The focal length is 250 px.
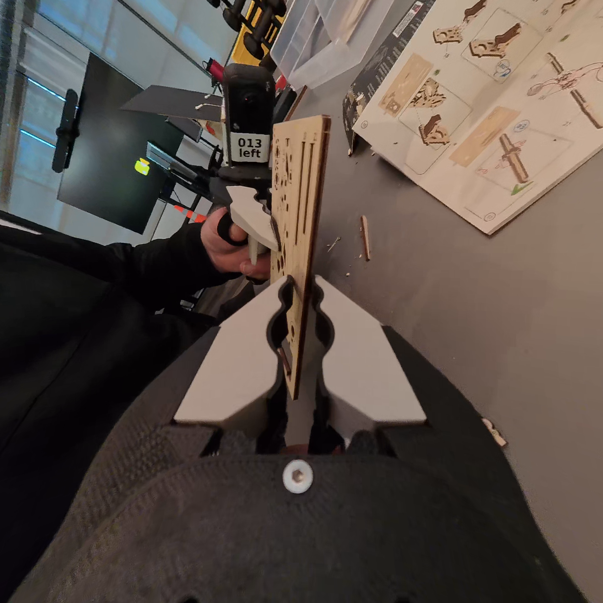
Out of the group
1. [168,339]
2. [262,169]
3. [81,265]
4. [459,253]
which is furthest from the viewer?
[81,265]

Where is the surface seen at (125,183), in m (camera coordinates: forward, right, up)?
(3.174, -2.213, 1.476)

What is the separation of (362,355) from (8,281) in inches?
13.32

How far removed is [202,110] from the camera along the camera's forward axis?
33.73 inches

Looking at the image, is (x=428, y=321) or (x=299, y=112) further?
(x=299, y=112)

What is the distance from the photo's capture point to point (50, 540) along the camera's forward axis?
0.169 metres

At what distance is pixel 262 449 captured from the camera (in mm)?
255

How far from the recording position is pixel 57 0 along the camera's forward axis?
306.9 cm

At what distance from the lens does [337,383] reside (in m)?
0.073

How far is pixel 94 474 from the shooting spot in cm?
5.3

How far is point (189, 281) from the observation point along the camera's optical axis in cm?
38.5

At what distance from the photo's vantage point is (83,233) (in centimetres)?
406.9

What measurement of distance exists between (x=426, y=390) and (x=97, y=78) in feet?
13.279

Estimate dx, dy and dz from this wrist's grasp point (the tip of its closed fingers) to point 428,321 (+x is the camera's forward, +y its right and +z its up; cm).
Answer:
(2.3, 8.8, -2.9)

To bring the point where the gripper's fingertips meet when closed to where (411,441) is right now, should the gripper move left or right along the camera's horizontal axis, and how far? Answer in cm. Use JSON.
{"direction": "right", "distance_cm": 2.5}

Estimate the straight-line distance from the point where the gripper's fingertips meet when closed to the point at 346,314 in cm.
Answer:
5.8

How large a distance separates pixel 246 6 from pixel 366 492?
3.663 metres

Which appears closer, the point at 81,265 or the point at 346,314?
the point at 346,314

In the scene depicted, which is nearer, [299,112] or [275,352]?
[275,352]

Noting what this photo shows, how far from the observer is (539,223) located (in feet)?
0.470

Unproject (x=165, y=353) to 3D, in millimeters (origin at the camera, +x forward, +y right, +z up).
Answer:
(296, -159, -61)

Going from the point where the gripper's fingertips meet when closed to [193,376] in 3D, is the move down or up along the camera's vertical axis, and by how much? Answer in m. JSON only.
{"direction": "down", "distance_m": 0.037}

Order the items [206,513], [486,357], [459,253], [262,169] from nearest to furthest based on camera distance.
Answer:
1. [206,513]
2. [486,357]
3. [459,253]
4. [262,169]

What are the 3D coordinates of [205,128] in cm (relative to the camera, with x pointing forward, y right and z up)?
(118.9, -44.9, 81.4)

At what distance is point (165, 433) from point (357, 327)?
0.219 ft

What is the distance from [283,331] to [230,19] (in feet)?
4.295

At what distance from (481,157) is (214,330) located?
0.710ft
